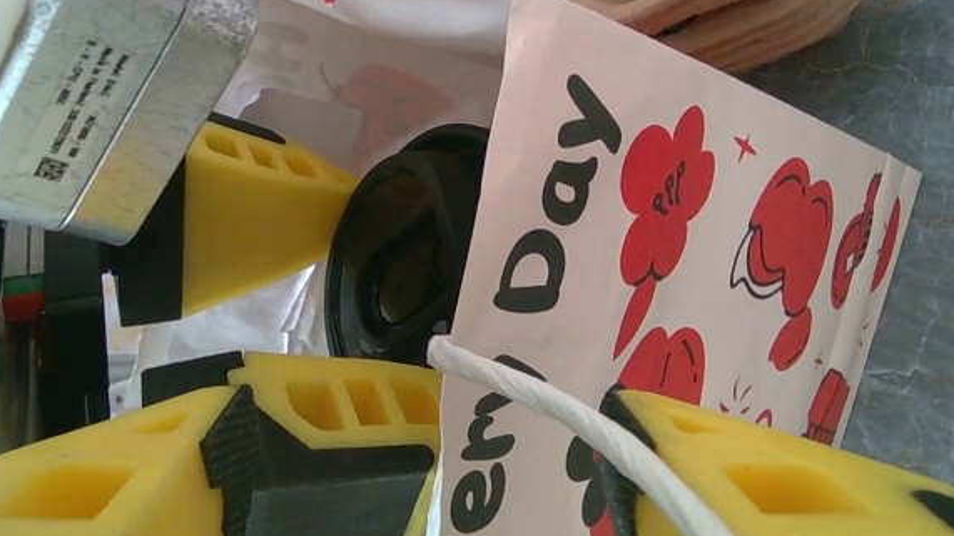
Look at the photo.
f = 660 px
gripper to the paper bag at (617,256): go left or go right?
right

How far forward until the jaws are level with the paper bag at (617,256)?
4.6 cm

